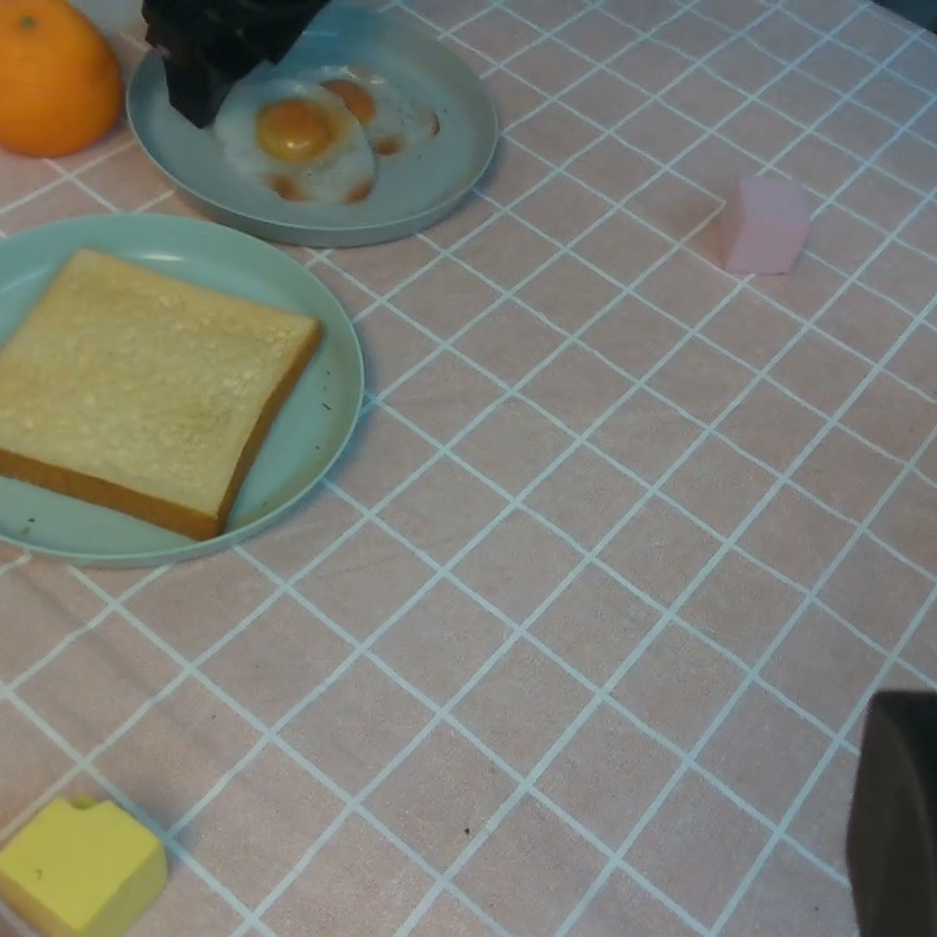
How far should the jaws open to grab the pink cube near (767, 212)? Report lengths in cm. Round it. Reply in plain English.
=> About 4 centimetres.
